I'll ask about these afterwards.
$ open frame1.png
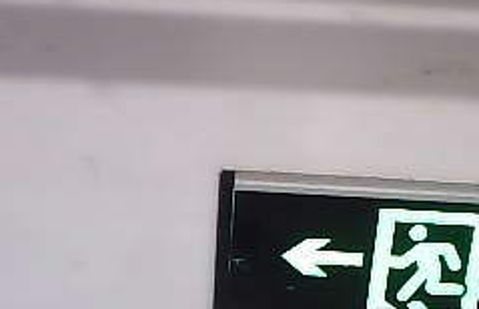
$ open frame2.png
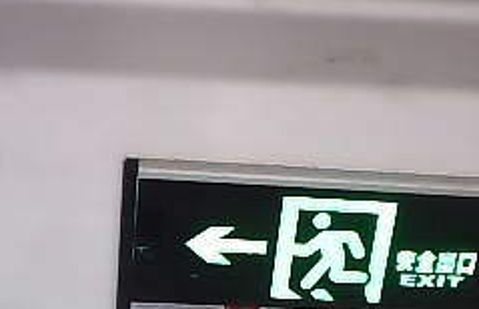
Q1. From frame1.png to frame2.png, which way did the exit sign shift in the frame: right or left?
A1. left

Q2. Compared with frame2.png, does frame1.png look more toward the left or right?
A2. left

